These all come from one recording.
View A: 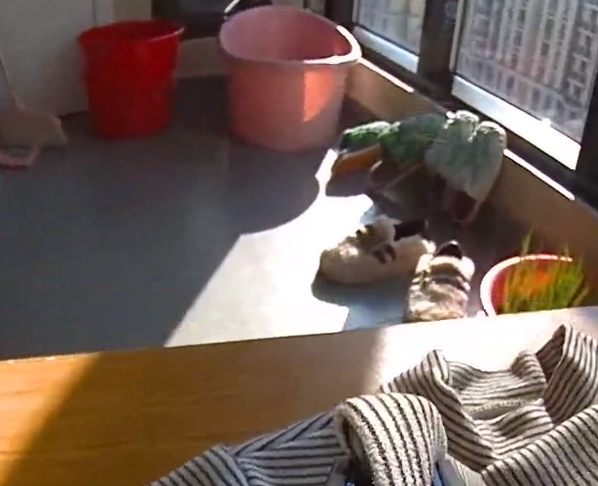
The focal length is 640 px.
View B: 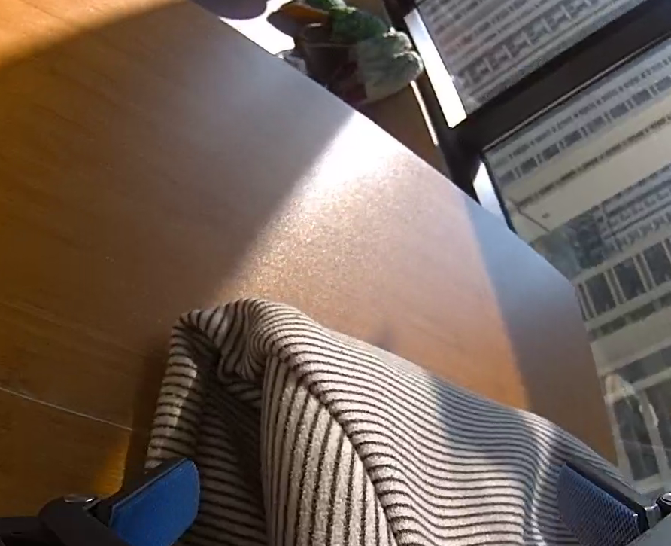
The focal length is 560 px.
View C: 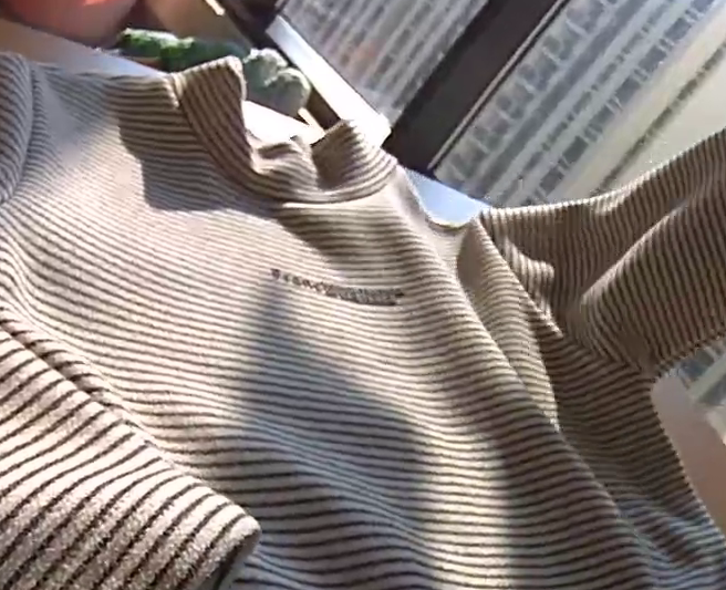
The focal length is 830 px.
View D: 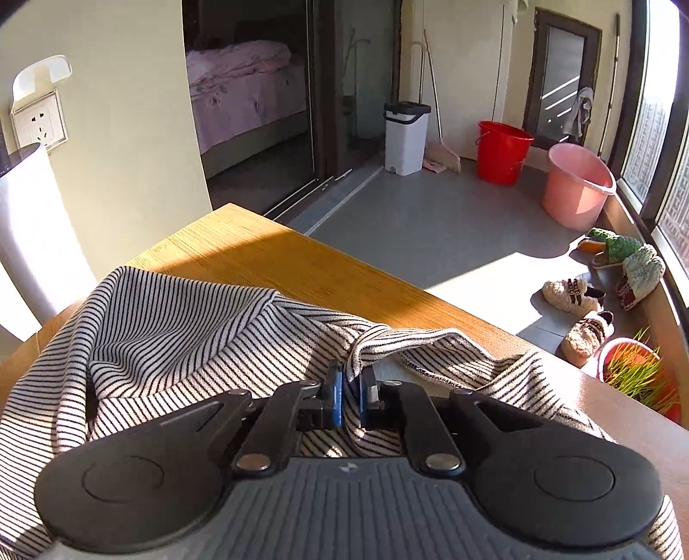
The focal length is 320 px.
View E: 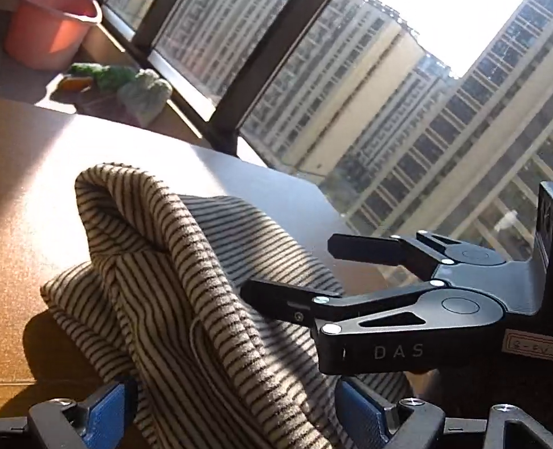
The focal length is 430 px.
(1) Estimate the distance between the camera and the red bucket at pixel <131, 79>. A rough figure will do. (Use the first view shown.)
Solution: about 1.8 m
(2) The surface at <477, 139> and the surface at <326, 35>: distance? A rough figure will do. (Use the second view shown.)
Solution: about 0.6 m
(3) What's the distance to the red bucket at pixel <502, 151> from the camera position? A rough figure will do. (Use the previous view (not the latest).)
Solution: about 1.5 m
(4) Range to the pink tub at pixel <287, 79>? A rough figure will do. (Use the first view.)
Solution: about 1.7 m
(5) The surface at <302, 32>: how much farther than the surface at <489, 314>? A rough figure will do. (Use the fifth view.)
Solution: about 1.1 m
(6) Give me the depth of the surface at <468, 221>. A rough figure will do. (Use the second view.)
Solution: about 0.4 m
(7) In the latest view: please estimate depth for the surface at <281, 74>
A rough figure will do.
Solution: about 1.3 m
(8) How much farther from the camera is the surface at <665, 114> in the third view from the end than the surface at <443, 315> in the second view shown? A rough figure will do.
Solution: 0.8 m
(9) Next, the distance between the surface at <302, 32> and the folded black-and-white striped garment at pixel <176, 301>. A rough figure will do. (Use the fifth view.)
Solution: about 1.3 m
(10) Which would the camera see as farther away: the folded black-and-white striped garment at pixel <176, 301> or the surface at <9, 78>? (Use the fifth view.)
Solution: the surface at <9, 78>
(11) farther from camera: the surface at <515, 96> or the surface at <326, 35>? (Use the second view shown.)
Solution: the surface at <326, 35>
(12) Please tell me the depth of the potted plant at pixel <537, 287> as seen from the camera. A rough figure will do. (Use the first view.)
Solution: about 1.1 m
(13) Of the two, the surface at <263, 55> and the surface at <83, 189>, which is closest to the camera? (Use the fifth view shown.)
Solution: the surface at <83, 189>
